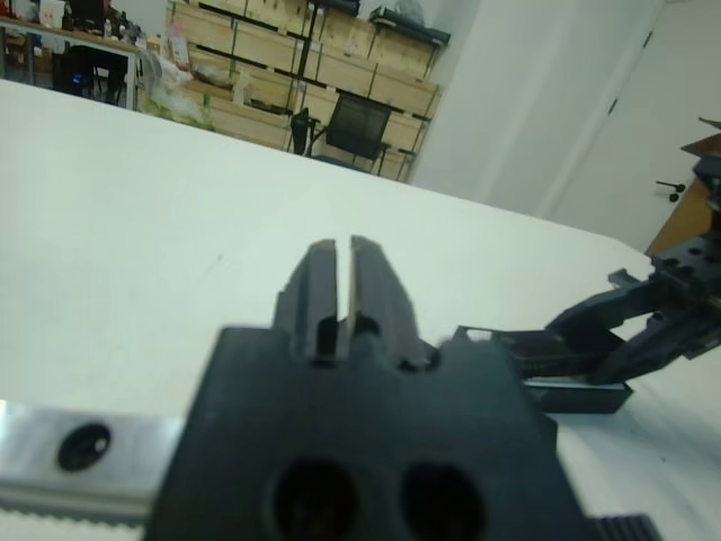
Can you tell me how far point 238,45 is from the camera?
2.70 m

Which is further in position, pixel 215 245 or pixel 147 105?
pixel 147 105

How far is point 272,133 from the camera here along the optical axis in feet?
8.69

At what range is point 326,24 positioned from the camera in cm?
270.5

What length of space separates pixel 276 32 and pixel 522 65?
195.7 centimetres

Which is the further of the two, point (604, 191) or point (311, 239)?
point (604, 191)

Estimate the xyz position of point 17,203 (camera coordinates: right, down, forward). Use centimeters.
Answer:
(-24.0, -5.1, 24.2)

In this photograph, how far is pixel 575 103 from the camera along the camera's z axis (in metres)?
2.66

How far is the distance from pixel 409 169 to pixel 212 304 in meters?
3.06

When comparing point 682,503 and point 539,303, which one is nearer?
point 682,503

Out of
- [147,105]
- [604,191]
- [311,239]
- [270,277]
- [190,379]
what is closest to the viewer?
[190,379]

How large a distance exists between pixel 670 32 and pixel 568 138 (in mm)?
905

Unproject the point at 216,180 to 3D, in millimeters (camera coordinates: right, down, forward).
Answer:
(-150, -111, 403)

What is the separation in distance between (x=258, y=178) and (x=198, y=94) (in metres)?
2.44

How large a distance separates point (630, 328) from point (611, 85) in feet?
10.77

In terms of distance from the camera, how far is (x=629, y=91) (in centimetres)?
246.1

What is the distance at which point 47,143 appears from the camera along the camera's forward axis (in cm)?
37.0

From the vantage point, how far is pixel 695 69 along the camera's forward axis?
198.6 centimetres

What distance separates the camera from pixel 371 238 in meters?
0.37

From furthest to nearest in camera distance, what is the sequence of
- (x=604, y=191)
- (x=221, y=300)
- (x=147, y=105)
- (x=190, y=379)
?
(x=604, y=191) > (x=147, y=105) > (x=221, y=300) > (x=190, y=379)

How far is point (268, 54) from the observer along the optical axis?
2735 millimetres

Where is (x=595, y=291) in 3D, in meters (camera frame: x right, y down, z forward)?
(0.327, 0.024, 0.426)

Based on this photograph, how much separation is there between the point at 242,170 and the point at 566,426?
1.481 feet
